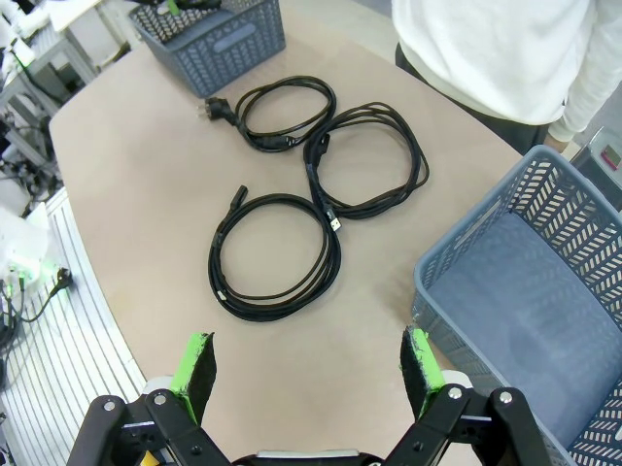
Distance from the spot at pixel (384, 166) to the spot at pixel (252, 325), in mm?
Answer: 272 mm.
Estimate depth: the spot at pixel (417, 450). I need it in mm.
Answer: 75 mm.
At what distance from the camera does the spot at pixel (317, 334) appear, in mm?
Answer: 392 mm.
How big is the depth gap between the spot at pixel (252, 325) and the spot at pixel (151, 425), in mm?
Answer: 320 mm.
What is the depth value of the spot at pixel (586, 61), in mm?
Answer: 343 mm.
Can you tell how far the spot at pixel (384, 166) is from the camera, in mm?
Answer: 467 mm.
Depth to the spot at pixel (202, 152), please. I need it in mm.
Answer: 526 mm.
Give an estimate of the distance between the spot at pixel (202, 152) and the spot at pixel (151, 425). I need it in mm.
Answer: 495 mm.
